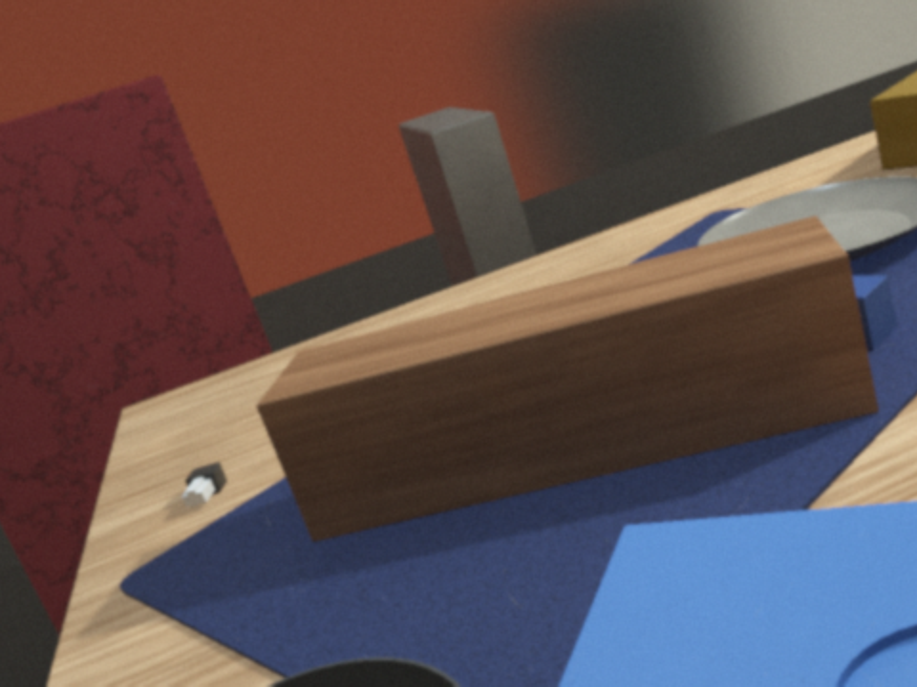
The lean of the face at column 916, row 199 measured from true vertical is 62°.
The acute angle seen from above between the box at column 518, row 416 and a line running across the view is 8°.
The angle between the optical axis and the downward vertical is 73°.
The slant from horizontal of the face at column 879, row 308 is 90°.
